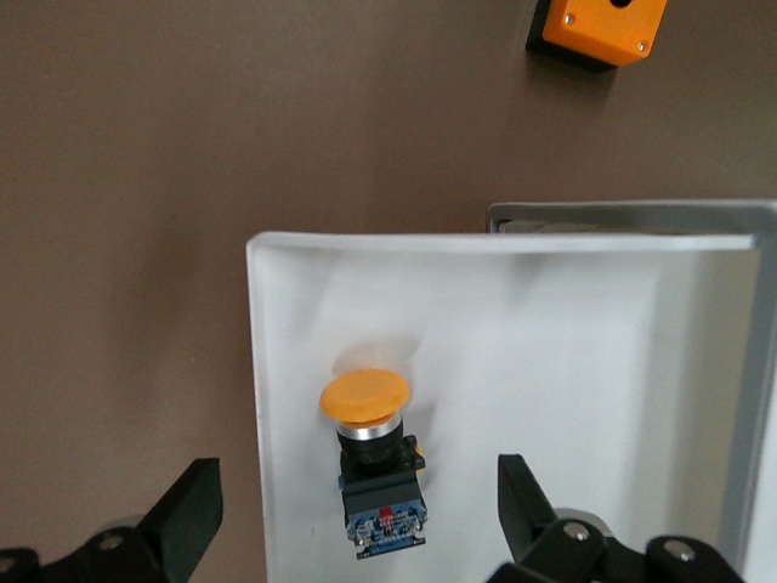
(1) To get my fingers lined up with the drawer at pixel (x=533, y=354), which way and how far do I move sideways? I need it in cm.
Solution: Right by 8.1 cm.
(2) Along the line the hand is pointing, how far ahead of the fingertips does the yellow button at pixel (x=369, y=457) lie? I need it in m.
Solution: Approximately 0.043 m.
